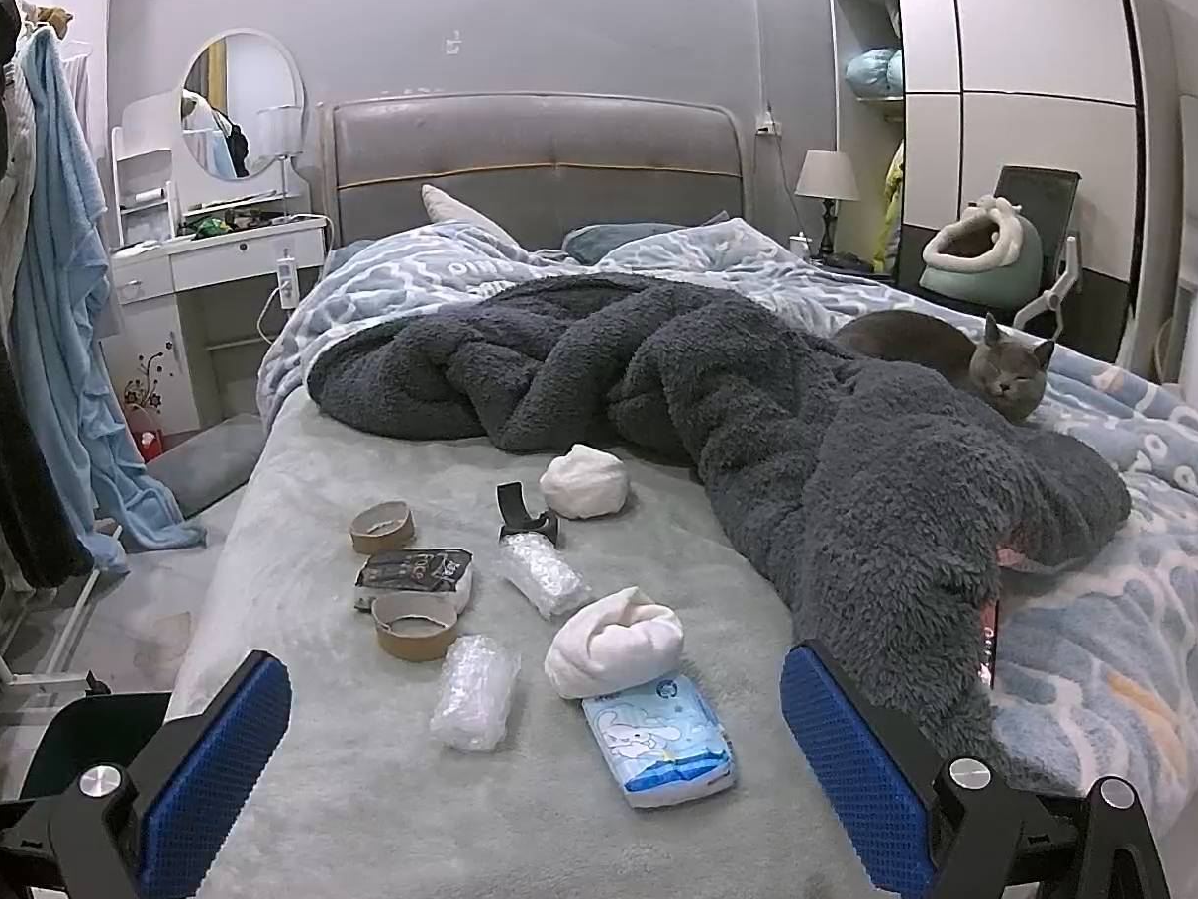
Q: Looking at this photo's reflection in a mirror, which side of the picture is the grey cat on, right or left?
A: left
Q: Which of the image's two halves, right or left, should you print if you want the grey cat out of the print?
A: left
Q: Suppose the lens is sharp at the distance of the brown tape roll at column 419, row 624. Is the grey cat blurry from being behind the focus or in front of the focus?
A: behind the focus
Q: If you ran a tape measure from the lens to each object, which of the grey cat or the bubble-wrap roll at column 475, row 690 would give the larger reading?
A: the grey cat
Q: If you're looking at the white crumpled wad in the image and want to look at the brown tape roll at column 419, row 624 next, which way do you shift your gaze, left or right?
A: left
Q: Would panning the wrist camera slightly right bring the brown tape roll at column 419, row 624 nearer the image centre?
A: no
